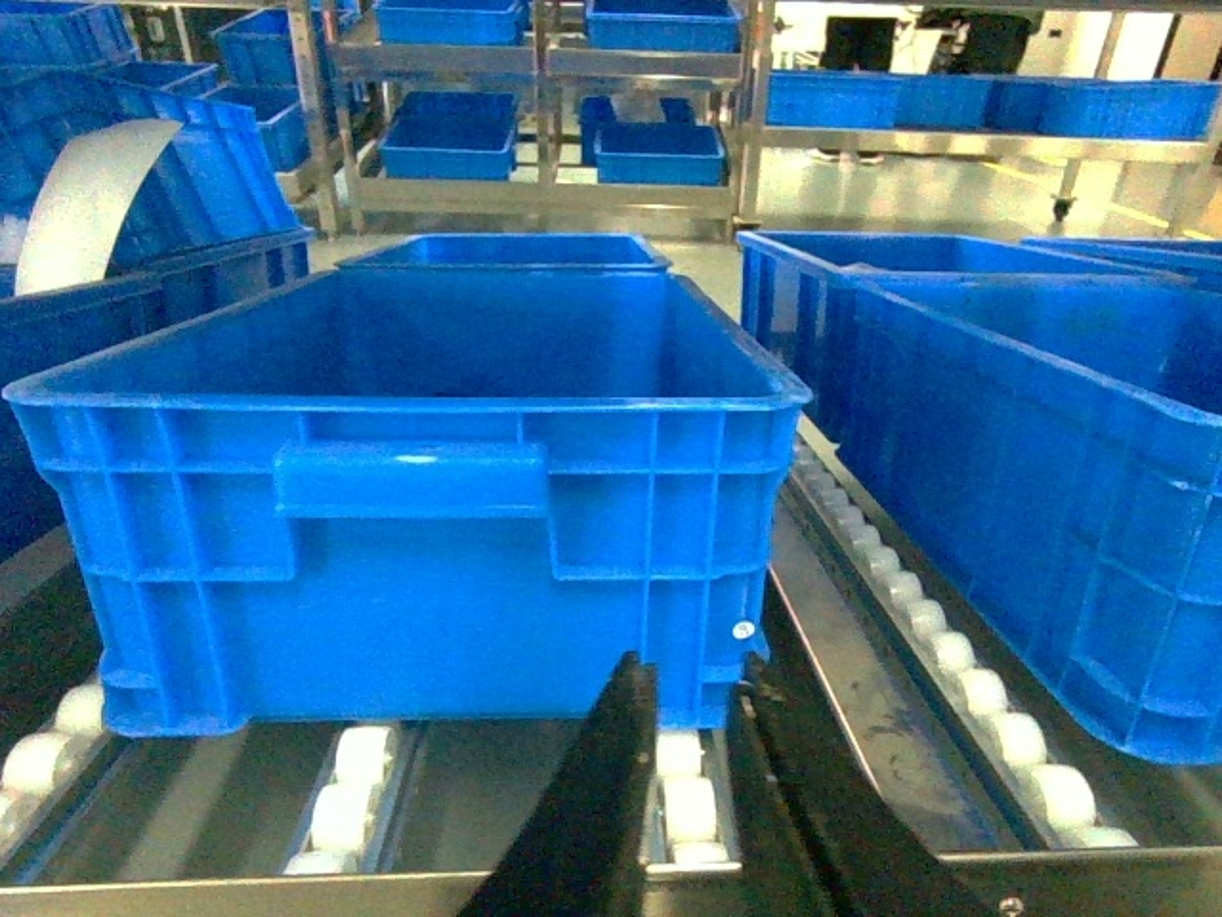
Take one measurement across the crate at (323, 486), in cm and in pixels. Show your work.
Real size ≈ 29.9 cm
Opposite edges: (55, 490), (781, 480)
Size in the image = √((781 - 55)² + (490 - 480)²) = 726 px
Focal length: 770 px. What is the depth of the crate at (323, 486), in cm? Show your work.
Depth = focal length · real size / size in the image = 770 · 29.9 / 726 = 31.7 cm
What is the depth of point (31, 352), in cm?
52.8
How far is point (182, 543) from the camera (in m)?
0.320
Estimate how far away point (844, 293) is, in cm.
71.0
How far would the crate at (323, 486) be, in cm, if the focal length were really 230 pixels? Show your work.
Depth = focal length · real size / size in the image = 230 · 29.9 / 726 = 9.5 cm
